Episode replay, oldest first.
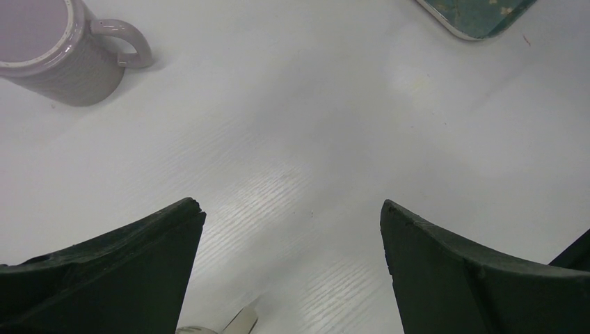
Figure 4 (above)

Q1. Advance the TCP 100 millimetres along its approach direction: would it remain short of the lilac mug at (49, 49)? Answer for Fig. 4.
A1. yes

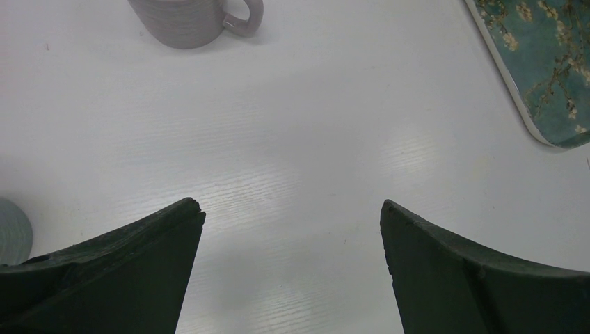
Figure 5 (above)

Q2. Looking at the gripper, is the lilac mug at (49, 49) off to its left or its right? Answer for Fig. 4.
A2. left

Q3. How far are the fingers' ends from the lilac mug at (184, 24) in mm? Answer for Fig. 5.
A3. 230

